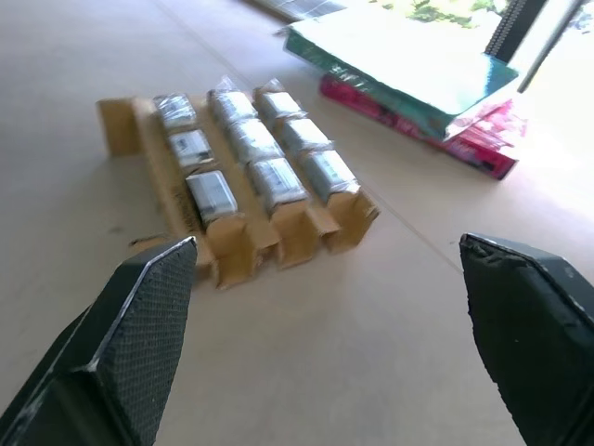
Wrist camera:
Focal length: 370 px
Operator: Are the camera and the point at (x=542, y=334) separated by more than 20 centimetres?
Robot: No
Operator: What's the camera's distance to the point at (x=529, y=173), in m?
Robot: Approximately 0.404 metres
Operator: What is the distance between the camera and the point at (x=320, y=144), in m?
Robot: Approximately 0.291 metres
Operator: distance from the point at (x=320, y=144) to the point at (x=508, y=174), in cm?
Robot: Approximately 22.4 centimetres
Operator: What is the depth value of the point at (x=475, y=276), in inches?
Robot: Approximately 3.6 inches
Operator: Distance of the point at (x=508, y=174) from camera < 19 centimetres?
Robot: No
